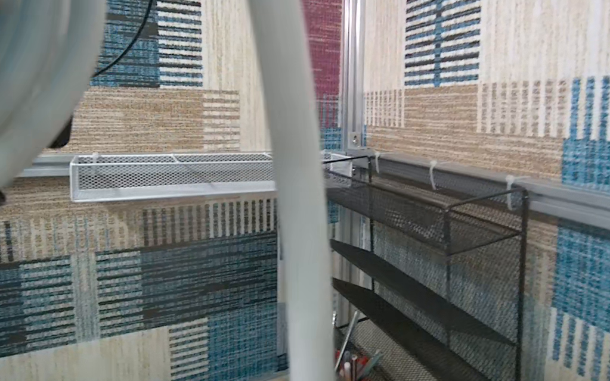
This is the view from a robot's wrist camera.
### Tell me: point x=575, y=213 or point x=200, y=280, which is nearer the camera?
Point x=575, y=213

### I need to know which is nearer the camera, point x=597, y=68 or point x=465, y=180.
Point x=597, y=68

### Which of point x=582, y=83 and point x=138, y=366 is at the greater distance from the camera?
Point x=138, y=366

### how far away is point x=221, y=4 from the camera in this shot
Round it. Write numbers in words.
Sixty-nine centimetres

